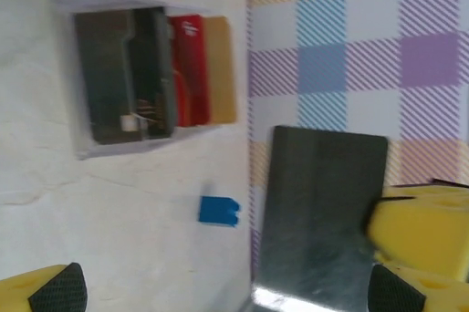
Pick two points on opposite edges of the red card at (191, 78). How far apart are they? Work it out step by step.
Real size ~ 8.4 cm
Edge pixels: (186, 16), (195, 124)
Size in the image = sqrt((195 - 186)**2 + (124 - 16)**2) = 108 px
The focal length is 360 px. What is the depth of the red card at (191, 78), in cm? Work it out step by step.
Depth = focal length * real size / size in the image = 360 * 8.4 / 108 = 28.0 cm
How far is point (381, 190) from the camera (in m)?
0.142
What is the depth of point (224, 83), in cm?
30.0
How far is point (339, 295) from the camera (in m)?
0.142
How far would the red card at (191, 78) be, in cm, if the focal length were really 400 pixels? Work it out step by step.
Depth = focal length * real size / size in the image = 400 * 8.4 / 108 = 31.1 cm
